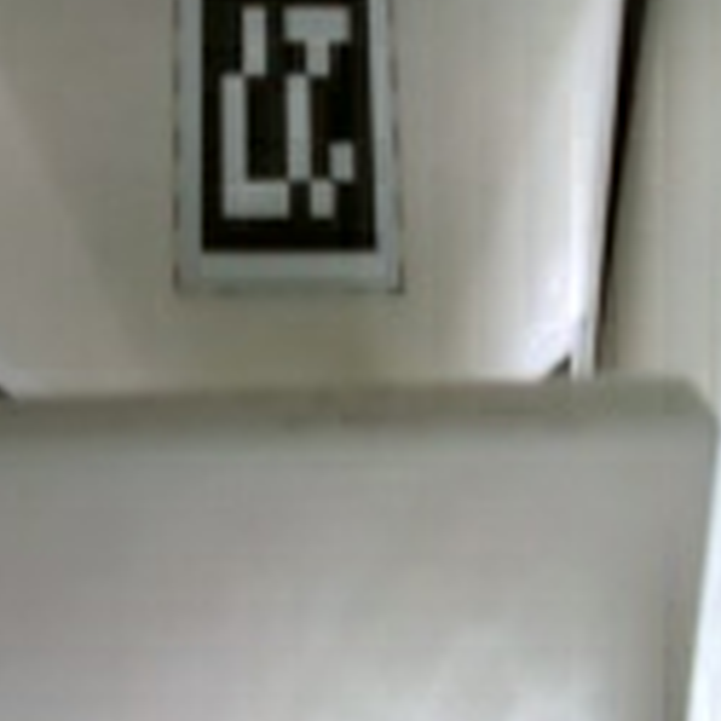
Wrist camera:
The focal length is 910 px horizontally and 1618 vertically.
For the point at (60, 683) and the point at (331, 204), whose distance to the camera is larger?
The point at (331, 204).

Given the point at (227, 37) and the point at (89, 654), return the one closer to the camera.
The point at (89, 654).

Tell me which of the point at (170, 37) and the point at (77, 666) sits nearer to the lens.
The point at (77, 666).

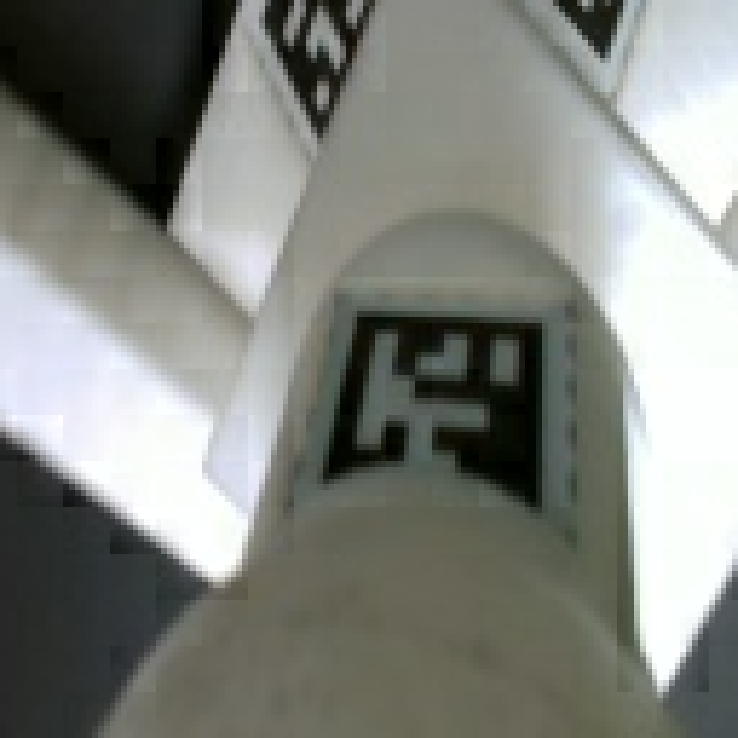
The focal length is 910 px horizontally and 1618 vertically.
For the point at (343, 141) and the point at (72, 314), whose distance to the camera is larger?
The point at (72, 314).

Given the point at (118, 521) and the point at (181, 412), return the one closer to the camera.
The point at (181, 412).

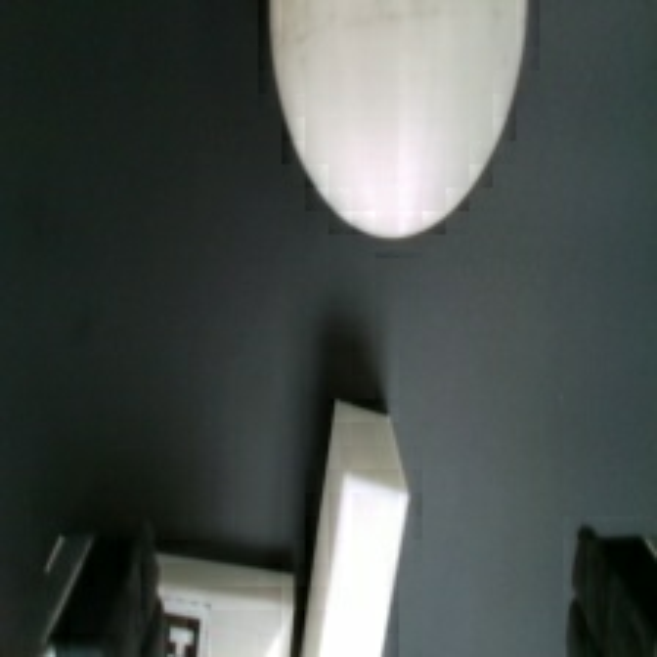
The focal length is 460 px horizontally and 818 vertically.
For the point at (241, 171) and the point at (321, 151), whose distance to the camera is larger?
The point at (241, 171).

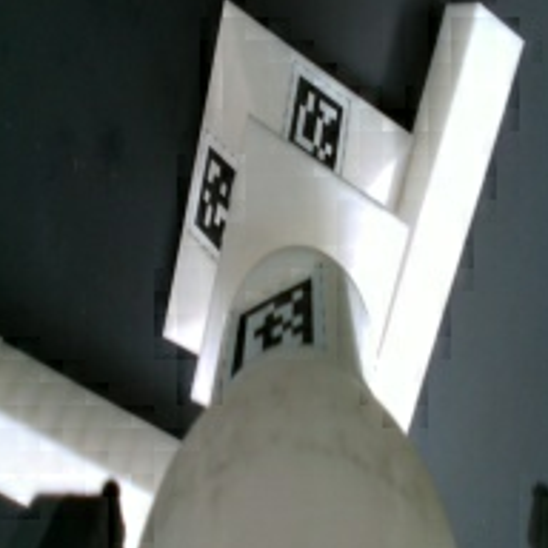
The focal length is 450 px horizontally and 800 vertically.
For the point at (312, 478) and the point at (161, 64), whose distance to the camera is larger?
The point at (161, 64).

